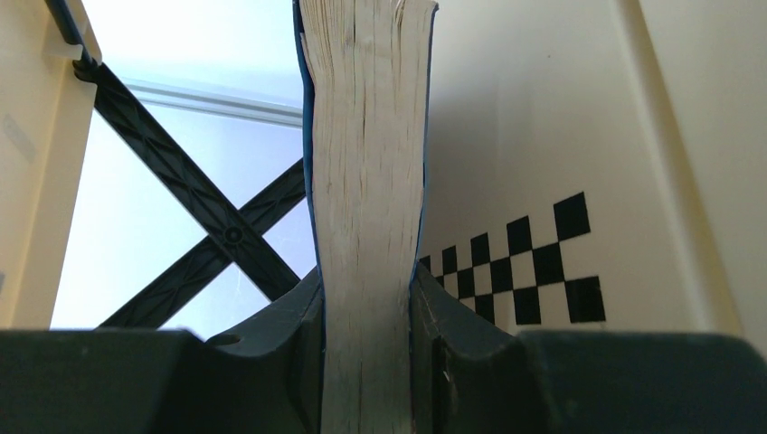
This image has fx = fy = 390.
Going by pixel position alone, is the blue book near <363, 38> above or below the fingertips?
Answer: The blue book near <363, 38> appears above the fingertips in the picture.
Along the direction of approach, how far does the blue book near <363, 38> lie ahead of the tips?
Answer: It's 0.9 inches.
